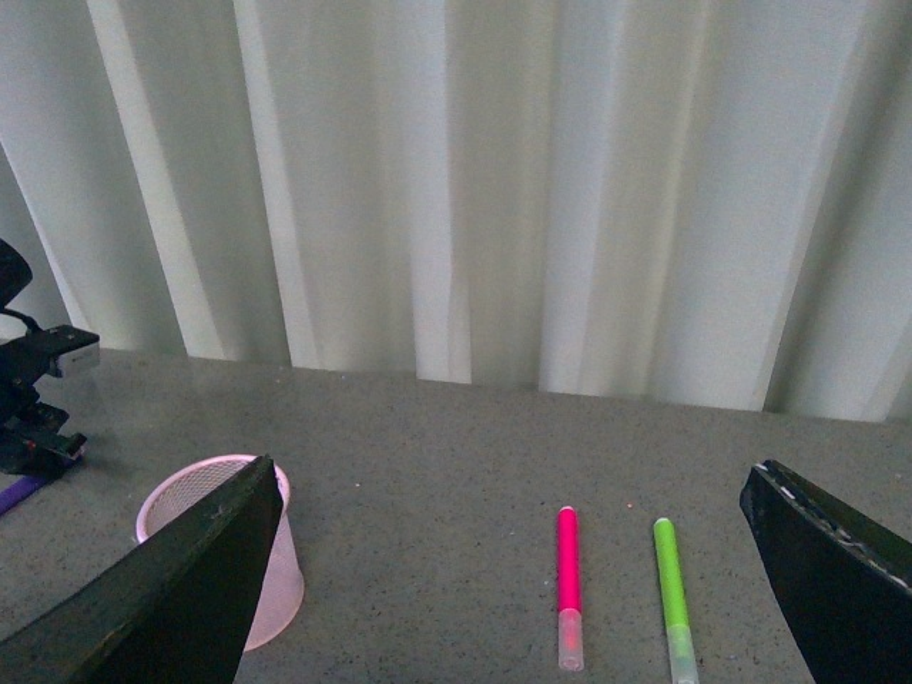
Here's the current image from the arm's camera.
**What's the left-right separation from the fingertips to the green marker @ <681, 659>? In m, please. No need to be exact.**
Approximately 0.13 m right.

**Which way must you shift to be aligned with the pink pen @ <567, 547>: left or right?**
Right, that's it.

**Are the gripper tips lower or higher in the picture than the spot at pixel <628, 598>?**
The gripper tips are higher in the picture.

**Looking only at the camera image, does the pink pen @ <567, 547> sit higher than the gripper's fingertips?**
No.

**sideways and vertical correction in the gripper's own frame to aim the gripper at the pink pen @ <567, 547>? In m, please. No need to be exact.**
The gripper should go 0.08 m right and 0.28 m down.

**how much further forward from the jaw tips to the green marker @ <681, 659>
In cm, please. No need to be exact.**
13 cm in the pointing direction.

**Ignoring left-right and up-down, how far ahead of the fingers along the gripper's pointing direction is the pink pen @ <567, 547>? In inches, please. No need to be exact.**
The pink pen @ <567, 547> is 9 in ahead.

